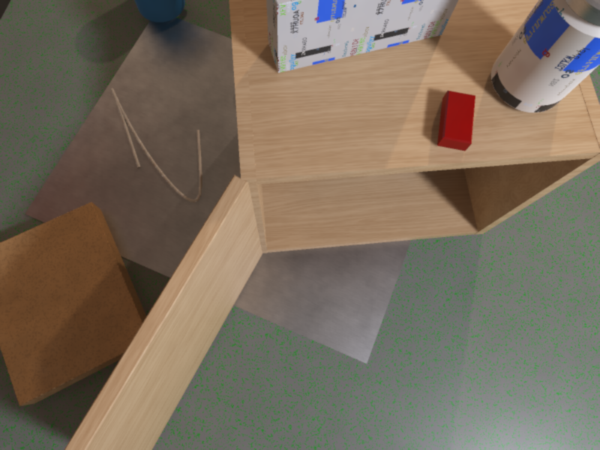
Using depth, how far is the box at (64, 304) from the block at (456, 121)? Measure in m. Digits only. 0.53
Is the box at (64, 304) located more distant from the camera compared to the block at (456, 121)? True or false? True
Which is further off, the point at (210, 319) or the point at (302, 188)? point at (302, 188)
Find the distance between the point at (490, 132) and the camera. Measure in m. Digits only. 0.41
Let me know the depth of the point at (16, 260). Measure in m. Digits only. 0.60
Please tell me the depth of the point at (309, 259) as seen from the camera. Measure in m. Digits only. 0.66
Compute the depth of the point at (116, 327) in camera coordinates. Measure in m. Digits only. 0.58
